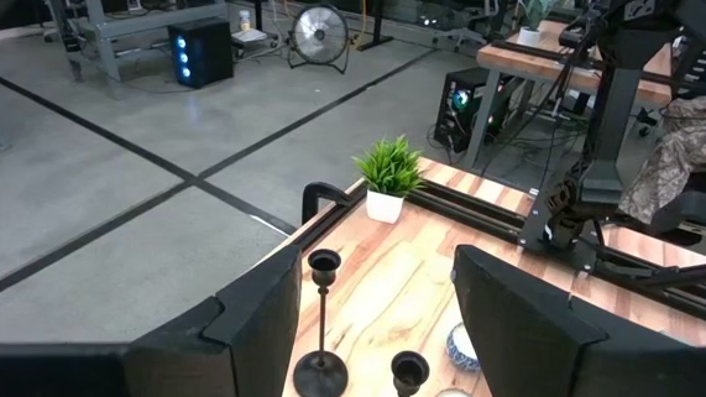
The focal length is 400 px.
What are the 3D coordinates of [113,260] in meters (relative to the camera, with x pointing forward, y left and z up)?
(1.850, 1.132, -0.291)

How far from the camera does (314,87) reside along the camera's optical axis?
397.4cm

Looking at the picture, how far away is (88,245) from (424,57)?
14.385 ft

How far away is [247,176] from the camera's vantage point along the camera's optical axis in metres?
2.556

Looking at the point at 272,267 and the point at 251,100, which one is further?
the point at 251,100

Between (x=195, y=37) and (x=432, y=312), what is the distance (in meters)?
3.631

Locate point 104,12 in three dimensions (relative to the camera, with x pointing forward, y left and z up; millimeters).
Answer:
(3394, 2168, 1618)

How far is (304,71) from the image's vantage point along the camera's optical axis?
14.284ft

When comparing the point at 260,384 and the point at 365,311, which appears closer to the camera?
the point at 260,384

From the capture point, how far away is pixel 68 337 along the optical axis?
1498 mm

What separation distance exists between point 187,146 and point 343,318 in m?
2.545

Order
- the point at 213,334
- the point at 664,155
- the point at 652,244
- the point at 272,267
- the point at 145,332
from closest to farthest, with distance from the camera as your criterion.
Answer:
the point at 213,334 < the point at 272,267 < the point at 652,244 < the point at 145,332 < the point at 664,155

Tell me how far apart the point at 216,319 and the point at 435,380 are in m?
0.543

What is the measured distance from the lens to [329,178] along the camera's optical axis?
259.4 cm

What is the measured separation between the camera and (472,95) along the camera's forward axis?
2.714 meters

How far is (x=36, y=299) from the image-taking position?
1.625 m

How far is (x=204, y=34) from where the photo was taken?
11.758 feet

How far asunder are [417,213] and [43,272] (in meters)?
1.795

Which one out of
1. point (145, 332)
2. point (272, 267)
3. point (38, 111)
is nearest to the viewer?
point (272, 267)

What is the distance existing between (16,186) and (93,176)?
1.288 ft

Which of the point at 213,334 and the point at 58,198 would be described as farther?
the point at 58,198

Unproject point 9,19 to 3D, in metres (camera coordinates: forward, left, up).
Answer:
(4.332, 3.847, 2.007)

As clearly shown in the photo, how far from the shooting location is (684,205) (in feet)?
1.221
